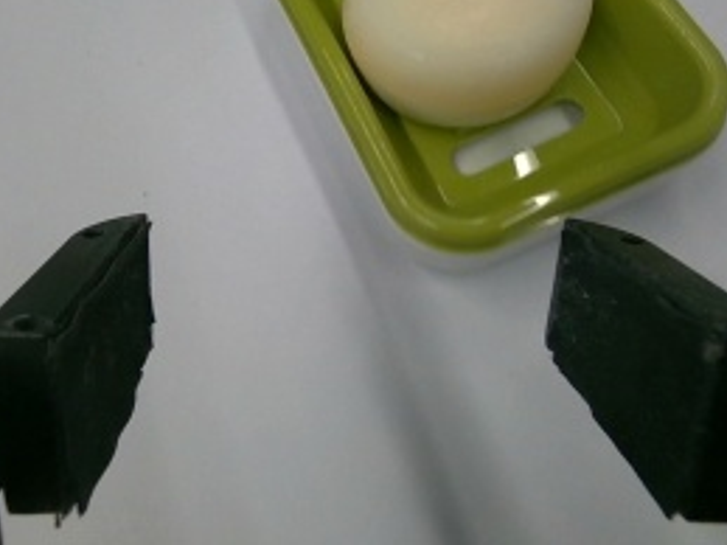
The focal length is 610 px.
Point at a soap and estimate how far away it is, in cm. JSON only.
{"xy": [467, 4], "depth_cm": 15.6}
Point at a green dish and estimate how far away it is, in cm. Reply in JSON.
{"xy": [663, 82], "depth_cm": 16.7}
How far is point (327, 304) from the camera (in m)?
0.186
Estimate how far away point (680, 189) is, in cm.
18.1
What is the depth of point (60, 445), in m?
0.067
